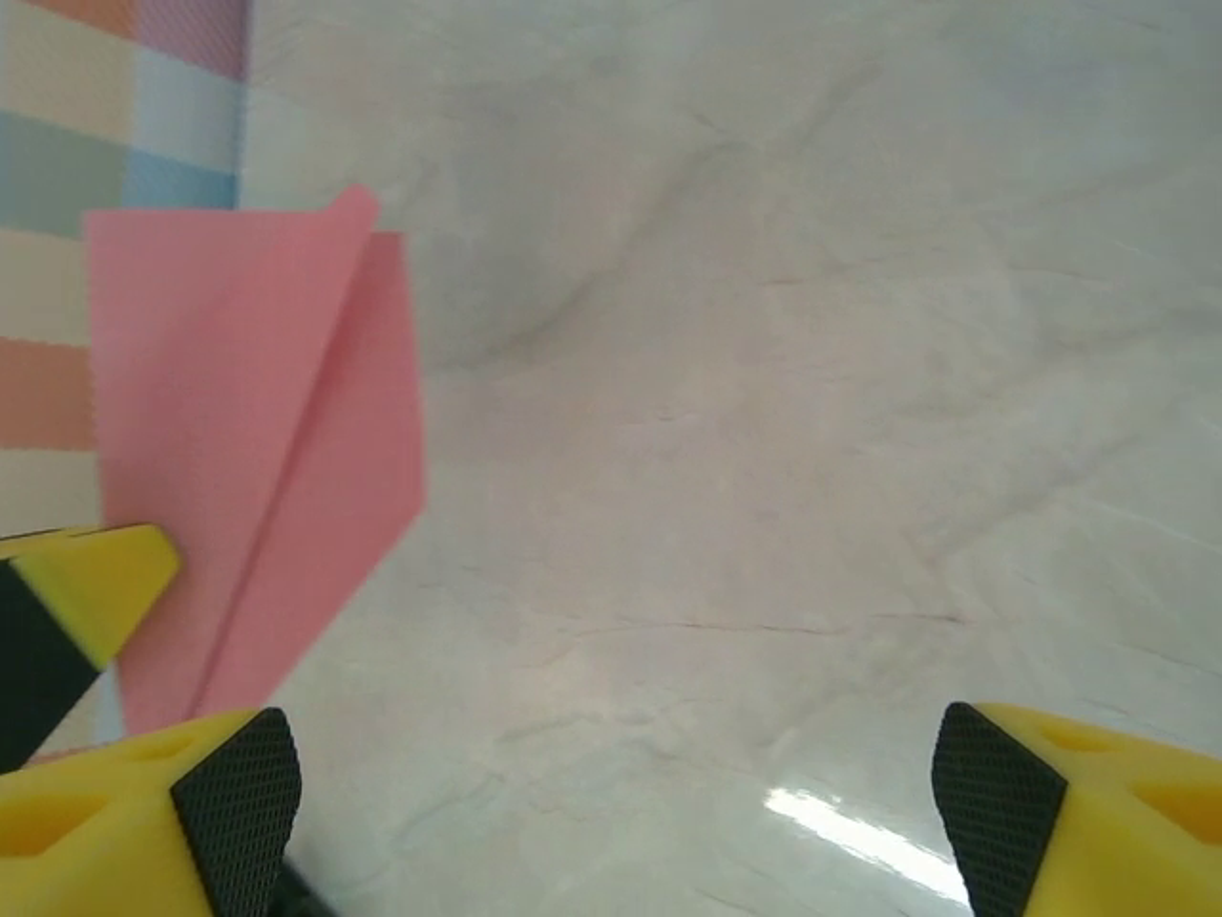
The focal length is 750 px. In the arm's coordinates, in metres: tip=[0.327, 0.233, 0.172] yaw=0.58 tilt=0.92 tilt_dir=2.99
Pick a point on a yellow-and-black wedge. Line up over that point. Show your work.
Yellow-and-black wedge: pixel (86, 593)
Spot straight below the gripper: (1018, 623)
Error right in the image ≈ -0.165 m
Error up in the image ≈ 0.013 m
Image right, in the arm's axes = (cos(yaw), sin(yaw)) = (cos(0.58), sin(0.58)) = (0.836, 0.548)
Image up, in the arm's axes = (-sin(yaw), cos(yaw)) = (-0.548, 0.836)
Move = error right * image right + error up * image up = -0.165 * (0.836, 0.548) + 0.013 * (-0.548, 0.836) = (-0.145, -0.080) m
Target = tip + move = (0.327, 0.233) + (-0.145, -0.080) = (0.182, 0.153) m
Distance to move = sqrt((-0.145)^2 + (-0.080)^2) = 0.166 m
Already lined up (within 0.02 m)? 0.166 >= 0.02, so no
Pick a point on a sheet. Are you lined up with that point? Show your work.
Sheet: pixel (249, 478)
Spot straight below the gripper: (1018, 623)
Error right in the image ≈ -0.170 m
Error up in the image ≈ 0.044 m
Image right, in the arm's axes = (cos(yaw), sin(yaw)) = (cos(0.58), sin(0.58)) = (0.836, 0.548)
Image up, in the arm's axes = (-sin(yaw), cos(yaw)) = (-0.548, 0.836)
Move = error right * image right + error up * image up = -0.170 * (0.836, 0.548) + 0.044 * (-0.548, 0.836) = (-0.166, -0.056) m
Target = tip + move = (0.327, 0.233) + (-0.166, -0.056) = (0.161, 0.177) m
Distance to move = sqrt((-0.166)^2 + (-0.056)^2) = 0.175 m
Lined up (within 0.02 m)? 0.175 >= 0.02, so no
